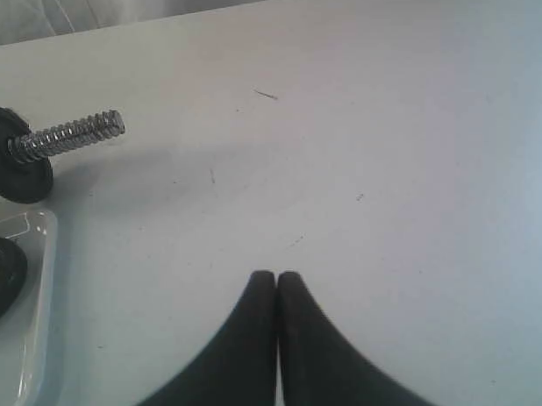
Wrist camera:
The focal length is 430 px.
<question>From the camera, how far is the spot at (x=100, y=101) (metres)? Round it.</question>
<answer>0.49 metres</answer>
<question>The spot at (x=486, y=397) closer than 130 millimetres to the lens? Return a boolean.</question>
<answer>false</answer>
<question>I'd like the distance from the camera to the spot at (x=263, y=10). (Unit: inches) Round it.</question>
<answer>22 inches</answer>
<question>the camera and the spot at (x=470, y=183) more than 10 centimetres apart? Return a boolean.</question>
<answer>true</answer>
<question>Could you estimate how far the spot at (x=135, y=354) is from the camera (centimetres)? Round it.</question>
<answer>26 centimetres</answer>
